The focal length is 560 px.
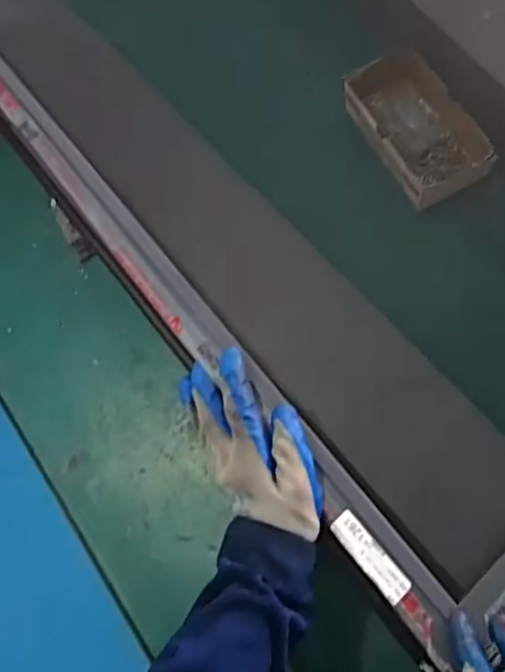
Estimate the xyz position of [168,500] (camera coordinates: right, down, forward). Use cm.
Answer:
(-7.6, 15.7, 61.8)

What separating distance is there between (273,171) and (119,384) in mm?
456

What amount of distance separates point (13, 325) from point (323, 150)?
1.668ft

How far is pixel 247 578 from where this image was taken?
432 millimetres

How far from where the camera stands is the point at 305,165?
2.960 feet

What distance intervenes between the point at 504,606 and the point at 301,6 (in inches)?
32.27

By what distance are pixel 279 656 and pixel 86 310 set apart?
16.65 inches

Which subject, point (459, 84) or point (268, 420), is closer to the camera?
point (268, 420)

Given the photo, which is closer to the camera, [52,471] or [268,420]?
[268,420]

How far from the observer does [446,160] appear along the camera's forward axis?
24.81 inches

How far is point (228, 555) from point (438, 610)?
0.535ft

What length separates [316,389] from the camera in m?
0.52

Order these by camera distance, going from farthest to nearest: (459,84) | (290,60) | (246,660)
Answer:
(290,60), (459,84), (246,660)

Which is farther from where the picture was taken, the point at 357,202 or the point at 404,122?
the point at 357,202

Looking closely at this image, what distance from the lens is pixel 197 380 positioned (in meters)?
0.50

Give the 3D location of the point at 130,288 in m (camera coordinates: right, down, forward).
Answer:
(-0.106, -0.050, 0.541)

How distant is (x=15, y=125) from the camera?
592mm

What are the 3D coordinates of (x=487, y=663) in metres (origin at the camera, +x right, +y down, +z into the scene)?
(0.166, 0.223, 0.399)

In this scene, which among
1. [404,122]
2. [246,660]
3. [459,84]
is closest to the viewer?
[246,660]

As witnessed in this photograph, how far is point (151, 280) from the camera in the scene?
52.7 centimetres

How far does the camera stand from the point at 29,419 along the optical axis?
676mm

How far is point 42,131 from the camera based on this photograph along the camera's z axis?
1.930ft

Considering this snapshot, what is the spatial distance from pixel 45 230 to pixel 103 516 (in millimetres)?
338
